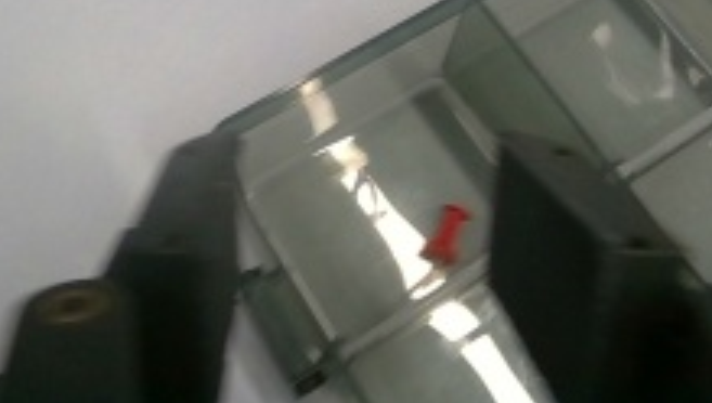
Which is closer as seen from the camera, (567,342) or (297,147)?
(567,342)

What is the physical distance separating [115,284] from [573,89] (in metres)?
0.147

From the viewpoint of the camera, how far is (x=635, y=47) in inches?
7.60

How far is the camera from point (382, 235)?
0.174m

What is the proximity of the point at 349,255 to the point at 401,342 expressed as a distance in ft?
0.078

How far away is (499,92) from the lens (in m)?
0.165

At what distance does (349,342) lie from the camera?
16.8cm

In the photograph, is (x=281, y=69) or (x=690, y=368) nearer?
(x=690, y=368)

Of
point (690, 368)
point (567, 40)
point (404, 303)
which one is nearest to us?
point (690, 368)

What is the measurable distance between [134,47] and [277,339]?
0.094m

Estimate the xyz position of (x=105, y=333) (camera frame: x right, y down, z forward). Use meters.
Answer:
(-0.023, 0.012, 0.065)

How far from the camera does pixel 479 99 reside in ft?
0.576

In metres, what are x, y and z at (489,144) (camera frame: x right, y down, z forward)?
(0.033, -0.015, 0.181)

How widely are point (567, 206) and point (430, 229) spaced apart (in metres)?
0.093

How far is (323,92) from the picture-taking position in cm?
14.9

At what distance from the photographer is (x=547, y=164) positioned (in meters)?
0.093

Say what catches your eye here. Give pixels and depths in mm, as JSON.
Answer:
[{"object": "red push pin", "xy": [447, 238], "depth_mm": 175}]

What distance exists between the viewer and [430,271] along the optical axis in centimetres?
17.3
